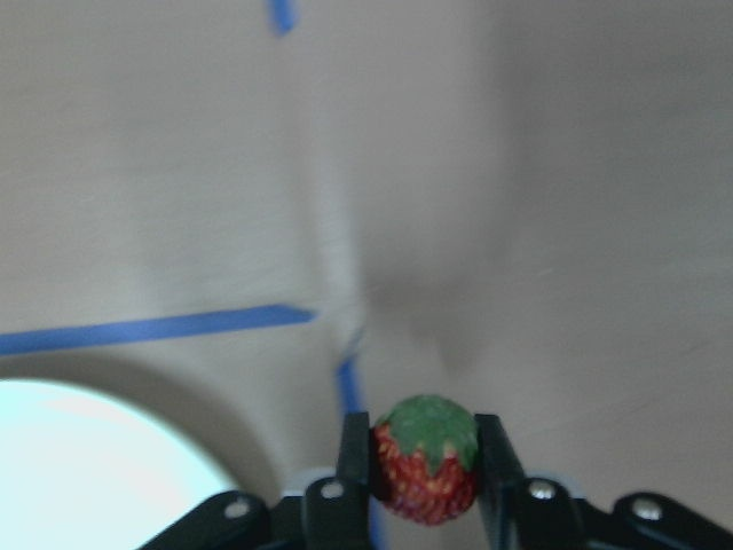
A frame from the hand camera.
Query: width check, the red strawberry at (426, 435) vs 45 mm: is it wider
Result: No.
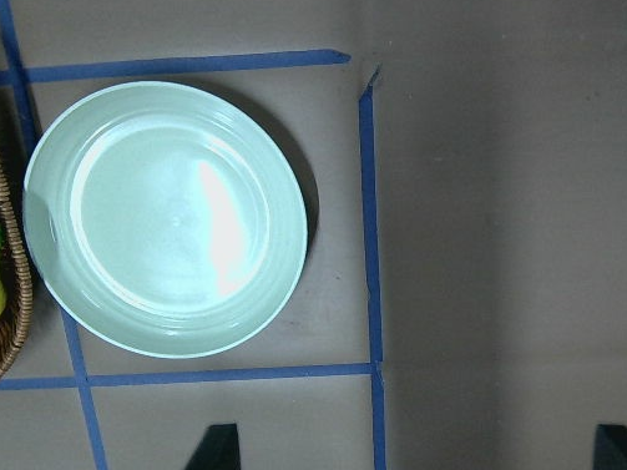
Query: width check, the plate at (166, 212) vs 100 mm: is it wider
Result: Yes.
